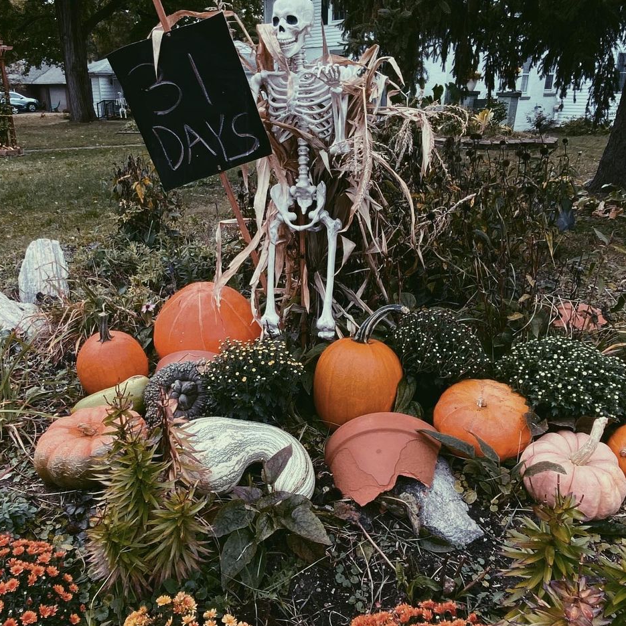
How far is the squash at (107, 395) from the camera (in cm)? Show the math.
Edge pixels: (72, 408), (144, 410)
True size ≈ 33.4 cm
Size in the image = sqrt((144 - 72)^2 + (410 - 408)^2) = 72 px
Focal length ≈ 530 px
Depth = focal length * true size / size in the image = 530 * 33.4 / 72 = 245.9 cm
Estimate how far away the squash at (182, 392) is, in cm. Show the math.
Edge pixels: (189, 360), (188, 420)
True size ≈ 25.5 cm
Size in the image = sqrt((189 - 188)^2 + (420 - 360)^2) = 60 px
Depth = focal length * true size / size in the image = 530 * 25.5 / 60 = 225.2 cm
